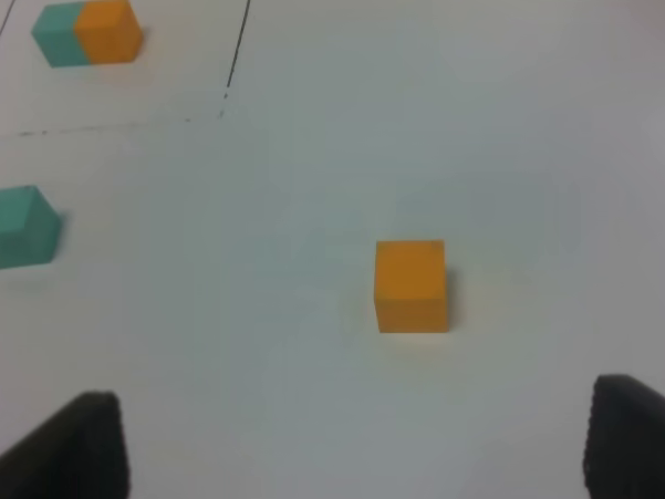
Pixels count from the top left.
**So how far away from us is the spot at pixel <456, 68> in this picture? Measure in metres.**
0.548

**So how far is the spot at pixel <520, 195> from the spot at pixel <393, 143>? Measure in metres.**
0.103

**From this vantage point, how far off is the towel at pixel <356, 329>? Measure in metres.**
No towel in this image.

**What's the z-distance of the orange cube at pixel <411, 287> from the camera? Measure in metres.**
0.381

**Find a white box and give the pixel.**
Not found.

